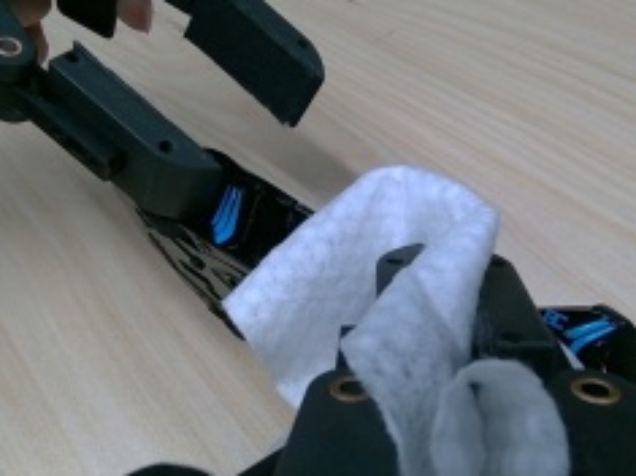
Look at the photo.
Could you work out the distance between the surface at (323, 474) and the surface at (534, 244)? Use cm.
17 centimeters
Can you measure the surface at (228, 398) to the surface at (309, 14)? Use cm.
24 centimeters
How far from the camera would you say the surface at (456, 155) is? Use cm.
24 centimeters
From this vantage point, how far off is the surface at (150, 312)? Use cm.
22 centimeters
Assess if the surface at (309, 14) is at a larger distance from the camera than the surface at (534, 244). Reply YES or NO.
YES
